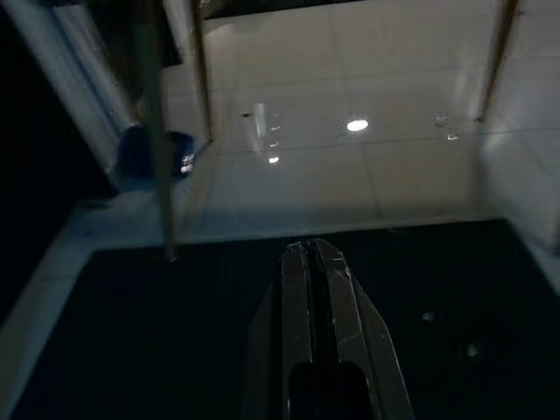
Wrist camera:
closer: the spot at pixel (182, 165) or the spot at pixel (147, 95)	The spot at pixel (147, 95)
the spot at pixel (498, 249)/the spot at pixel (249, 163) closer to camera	The spot at pixel (498, 249)
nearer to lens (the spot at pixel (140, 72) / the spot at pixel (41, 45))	The spot at pixel (140, 72)
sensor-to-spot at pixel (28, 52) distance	36.5 inches
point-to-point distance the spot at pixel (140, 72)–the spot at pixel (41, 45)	18.0 inches
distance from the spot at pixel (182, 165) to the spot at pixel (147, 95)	22.9 inches
